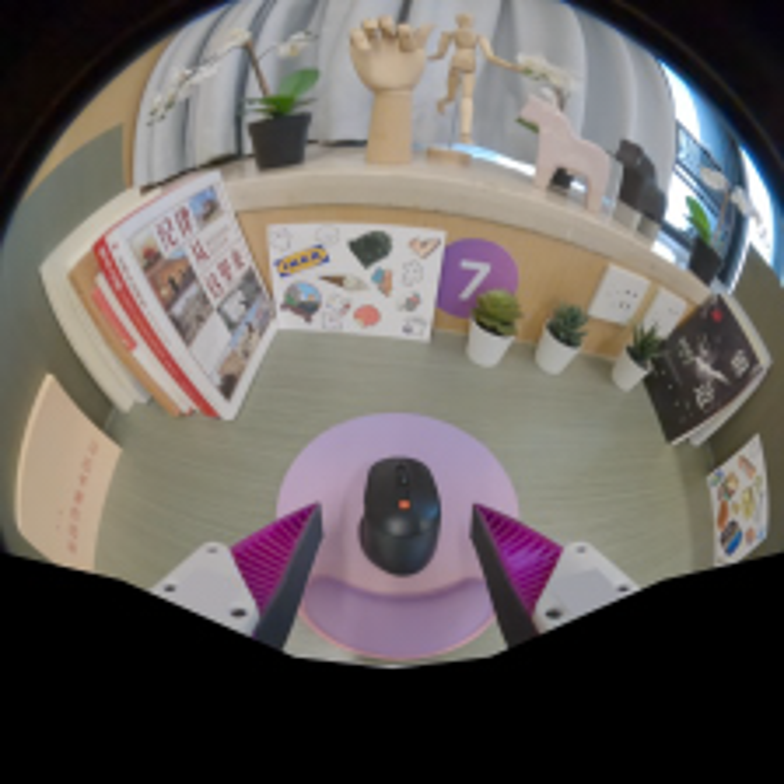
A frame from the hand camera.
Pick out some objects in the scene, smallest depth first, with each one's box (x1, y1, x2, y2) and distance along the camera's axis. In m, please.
purple round mouse pad: [276, 413, 518, 658], 0.192 m
book: [94, 172, 276, 420], 0.218 m
black computer mouse: [360, 458, 441, 578], 0.231 m
white wall socket: [588, 266, 651, 326], 0.325 m
purple round number sign: [438, 238, 518, 318], 0.346 m
small potted succulent: [536, 304, 588, 374], 0.354 m
small potted succulent: [612, 326, 665, 392], 0.359 m
small potted succulent: [466, 290, 522, 368], 0.359 m
white orchid black pot: [612, 350, 651, 392], 0.363 m
white orchid black pot: [466, 318, 514, 368], 0.365 m
white orchid black pot: [536, 326, 581, 374], 0.368 m

